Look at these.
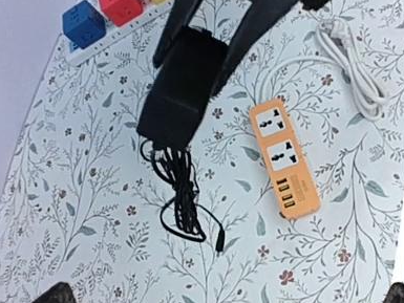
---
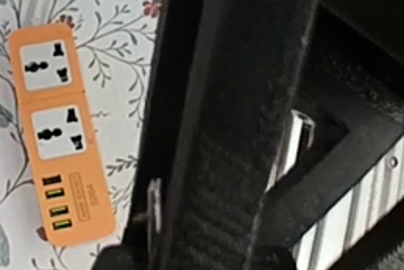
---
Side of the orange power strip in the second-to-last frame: right.
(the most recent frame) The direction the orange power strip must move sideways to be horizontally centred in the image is right.
